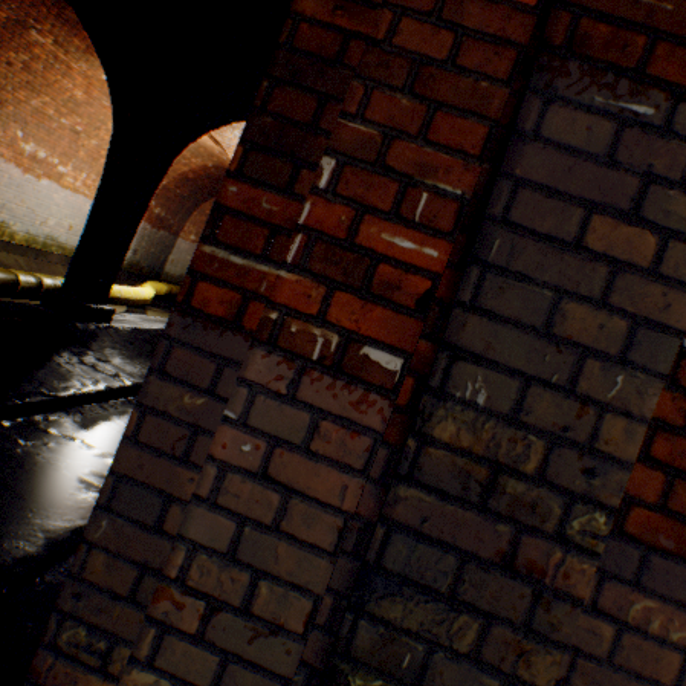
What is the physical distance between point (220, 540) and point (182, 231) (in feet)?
59.3

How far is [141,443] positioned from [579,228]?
119cm

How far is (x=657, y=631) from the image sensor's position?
1.08 metres

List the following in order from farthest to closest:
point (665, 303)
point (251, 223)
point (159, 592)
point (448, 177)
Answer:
point (251, 223), point (159, 592), point (448, 177), point (665, 303)

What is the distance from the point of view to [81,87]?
1067 cm

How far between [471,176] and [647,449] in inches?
29.7

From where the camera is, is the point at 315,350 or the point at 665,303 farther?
the point at 315,350

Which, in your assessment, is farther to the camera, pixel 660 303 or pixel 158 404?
pixel 158 404

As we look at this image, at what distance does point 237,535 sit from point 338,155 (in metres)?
0.89

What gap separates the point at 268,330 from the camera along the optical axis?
114 cm

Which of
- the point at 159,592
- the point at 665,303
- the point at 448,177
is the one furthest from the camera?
the point at 159,592

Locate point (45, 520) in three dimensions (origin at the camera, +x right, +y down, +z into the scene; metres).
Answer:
(-1.79, 1.06, 3.29)

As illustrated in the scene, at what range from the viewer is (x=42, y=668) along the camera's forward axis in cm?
140

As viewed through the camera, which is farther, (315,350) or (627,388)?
(315,350)

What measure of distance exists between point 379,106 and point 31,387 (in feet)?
16.4

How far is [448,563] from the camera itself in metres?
0.98

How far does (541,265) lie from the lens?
941 millimetres

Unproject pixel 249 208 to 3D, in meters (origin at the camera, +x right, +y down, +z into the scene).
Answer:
(-0.24, -0.36, 1.32)

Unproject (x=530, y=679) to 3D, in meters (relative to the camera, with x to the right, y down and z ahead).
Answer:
(0.37, 0.65, 0.96)

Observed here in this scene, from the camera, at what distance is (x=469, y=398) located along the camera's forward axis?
3.19 feet

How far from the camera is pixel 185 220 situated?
17.7 meters

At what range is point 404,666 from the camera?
1.00m

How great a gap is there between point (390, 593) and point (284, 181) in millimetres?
1006
